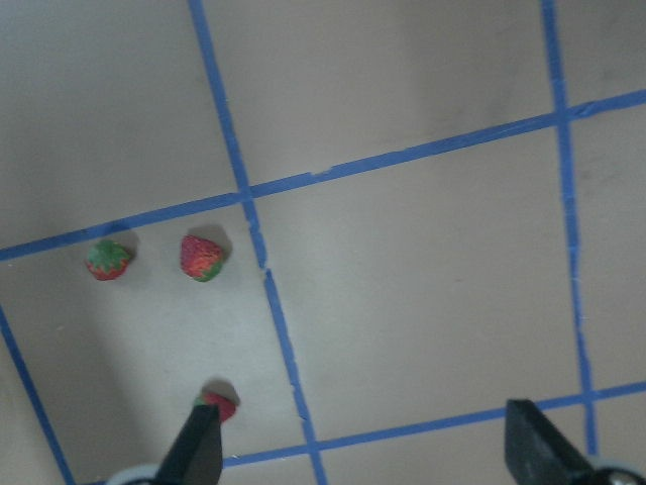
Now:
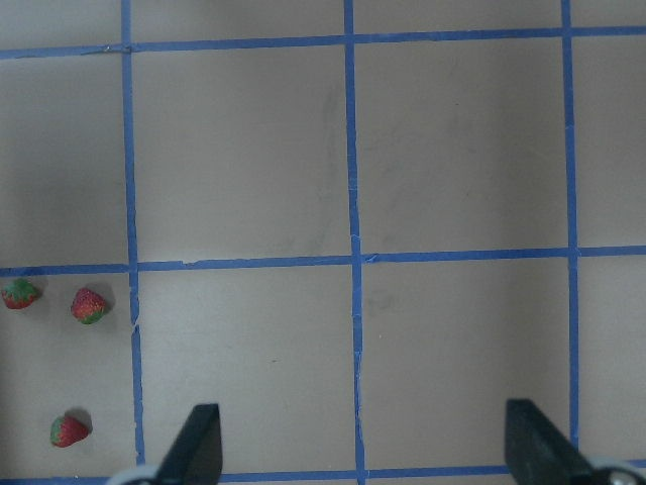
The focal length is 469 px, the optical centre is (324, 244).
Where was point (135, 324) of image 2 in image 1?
[265, 268]
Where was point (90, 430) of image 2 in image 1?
[238, 404]
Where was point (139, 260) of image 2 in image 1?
[252, 182]
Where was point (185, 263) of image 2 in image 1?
[315, 174]
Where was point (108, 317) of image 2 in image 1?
[228, 266]
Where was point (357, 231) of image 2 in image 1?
[559, 75]
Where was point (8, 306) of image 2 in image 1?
[99, 279]
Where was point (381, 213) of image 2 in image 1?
[593, 39]
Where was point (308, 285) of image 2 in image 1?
[493, 169]
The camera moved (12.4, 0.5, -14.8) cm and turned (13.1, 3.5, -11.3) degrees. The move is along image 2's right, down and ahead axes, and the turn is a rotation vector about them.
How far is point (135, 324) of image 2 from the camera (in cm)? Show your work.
In image 1: (265, 268)
Lens distortion: small
Without the rotation = (265, 268) rotated by (-13.1, -3.5, 11.3) degrees = (218, 363)
Disparity in x = 218 − 135 = 83 px
Pixels from centre = 218 − 324 = -106 px
Depth = (focal length × move right − pixels from centre × move ahead) ÷ disparity = (469 × 12.4 − (-106) × (-14.8)) ÷ 83 = (5815.6 − 1568.8) ÷ 83 = 4246.8 ÷ 83 = 51.2 cm
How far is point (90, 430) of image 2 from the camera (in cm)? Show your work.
In image 1: (238, 404)
Lens distortion: small
Without the rotation = (238, 404) rotated by (-13.1, -3.5, 11.3) degrees = (152, 513)
Disparity in y = 513 − 430 = 83 px
Pixels from centre = 513 − 244 = 269 px
Depth = (focal length × move down − pixels from centre × move ahead) ÷ disparity = (469 × 0.5 − 269 × (-14.8)) ÷ 83 = (234.5 − (-3981.2)) ÷ 83 = 4215.7 ÷ 83 = 50.8 cm
